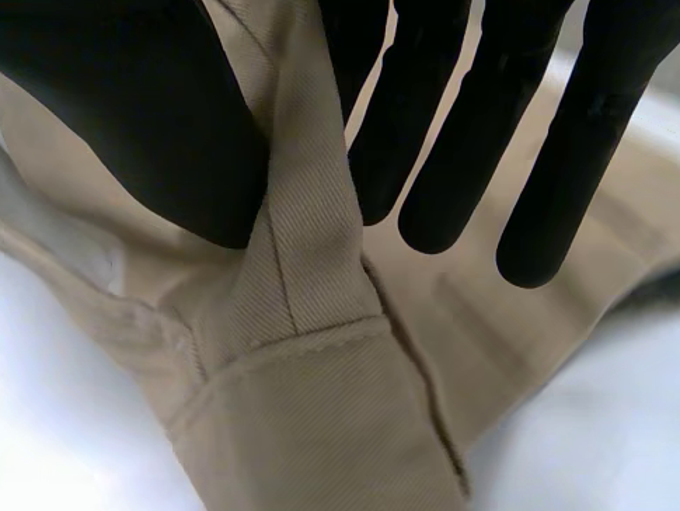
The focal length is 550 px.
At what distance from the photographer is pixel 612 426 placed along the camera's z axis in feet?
0.65

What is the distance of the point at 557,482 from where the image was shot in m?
0.18

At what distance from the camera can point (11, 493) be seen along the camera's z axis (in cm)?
18.1

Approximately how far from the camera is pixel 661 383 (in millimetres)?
217

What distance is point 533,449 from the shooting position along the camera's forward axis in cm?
18.6

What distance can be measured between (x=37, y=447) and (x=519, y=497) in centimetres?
16.3

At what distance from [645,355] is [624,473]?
0.06 meters

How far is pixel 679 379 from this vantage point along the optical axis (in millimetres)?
220

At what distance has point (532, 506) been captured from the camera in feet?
0.56

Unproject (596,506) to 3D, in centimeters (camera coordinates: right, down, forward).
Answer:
(8.3, 8.1, 17.4)

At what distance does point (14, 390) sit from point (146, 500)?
0.07m

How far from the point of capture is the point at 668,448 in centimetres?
19.4

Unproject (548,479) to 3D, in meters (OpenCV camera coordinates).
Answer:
(0.069, 0.074, 0.178)

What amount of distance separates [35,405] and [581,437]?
19.6cm

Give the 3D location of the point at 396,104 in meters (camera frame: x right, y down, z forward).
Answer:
(0.014, -0.037, 0.136)

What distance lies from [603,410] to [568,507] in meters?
0.05

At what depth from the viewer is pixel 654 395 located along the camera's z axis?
0.21m
